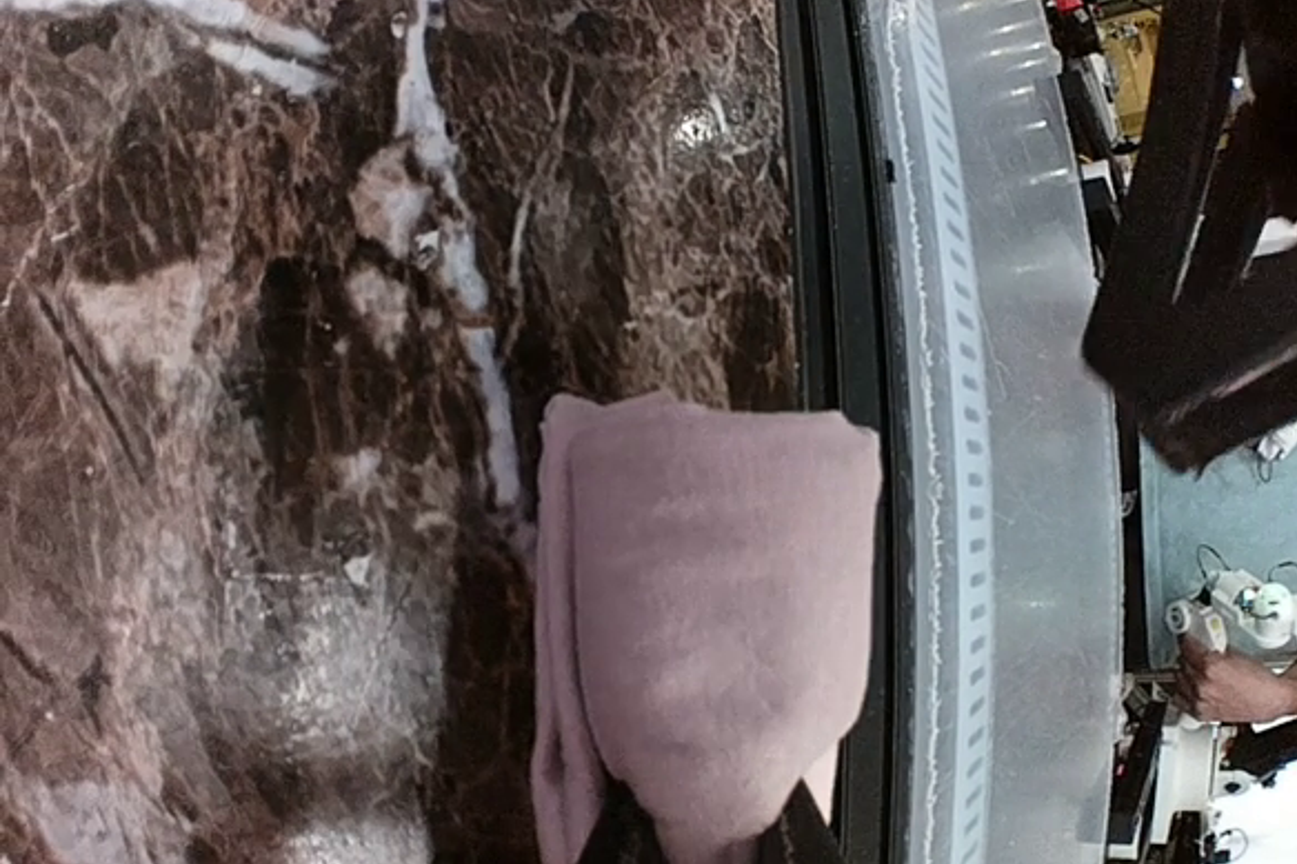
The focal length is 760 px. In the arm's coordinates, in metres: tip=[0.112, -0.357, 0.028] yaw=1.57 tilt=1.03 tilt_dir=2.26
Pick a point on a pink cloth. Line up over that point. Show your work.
Pink cloth: at (702, 534)
Going straight down, the gripper lands at: (604, 779)
Error right in the picture ≈ -0.009 m (as if seen from straight overhead; perspective puts the point's pixel right of the landing spot)
Error up in the picture ≈ 0.038 m
Picture right, in the arm's axes = (cos(yaw), sin(yaw)) = (cos(1.57), sin(1.57)) = (0.001, 1.000)
Picture up, in the arm's axes = (-sin(yaw), cos(yaw)) = (-1.000, 0.001)
Move = error right · picture right + error up · picture up = -0.009 · (0.001, 1.000) + 0.038 · (-1.000, 0.001) = (-0.038, -0.009) m
New position = tip + move = (0.112, -0.357) + (-0.038, -0.009) = (0.074, -0.366) m
Length of the move = √((-0.038)² + (-0.009)²) = 0.039 m
Lined up before moving (within 0.02 m)? 0.039 ≥ 0.02, so no
